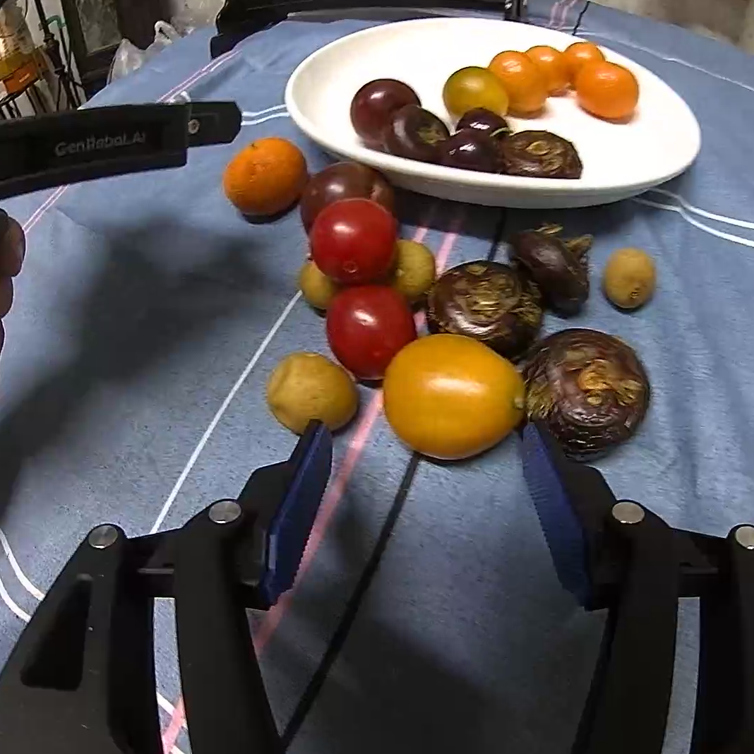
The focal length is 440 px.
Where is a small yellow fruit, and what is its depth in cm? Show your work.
Location: (451, 393)
Edges: (384, 396), (523, 396)
Apparent size = 523 − 384 = 139 px
True size ≈ 3.9 cm
Distance = focal length × true size ÷ apparent size = 440 × 3.9 ÷ 139 = 12.3 cm
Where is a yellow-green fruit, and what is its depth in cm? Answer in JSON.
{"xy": [631, 275], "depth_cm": 15.5}
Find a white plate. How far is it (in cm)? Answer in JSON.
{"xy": [627, 157], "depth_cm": 22.5}
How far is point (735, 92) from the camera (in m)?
0.318
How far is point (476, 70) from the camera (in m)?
0.215
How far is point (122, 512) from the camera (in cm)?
11.6
